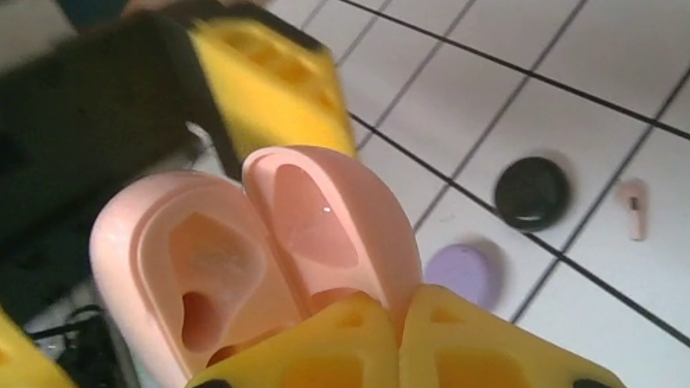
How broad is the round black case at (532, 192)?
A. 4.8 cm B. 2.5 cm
A
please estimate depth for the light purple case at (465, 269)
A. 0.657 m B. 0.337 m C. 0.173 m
B
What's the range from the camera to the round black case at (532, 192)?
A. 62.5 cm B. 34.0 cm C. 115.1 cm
B
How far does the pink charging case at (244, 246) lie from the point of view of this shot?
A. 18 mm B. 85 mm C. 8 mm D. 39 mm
B
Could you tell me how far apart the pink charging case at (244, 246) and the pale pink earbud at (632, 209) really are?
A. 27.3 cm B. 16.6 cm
A
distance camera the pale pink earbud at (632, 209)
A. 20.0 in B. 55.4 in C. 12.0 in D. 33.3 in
C
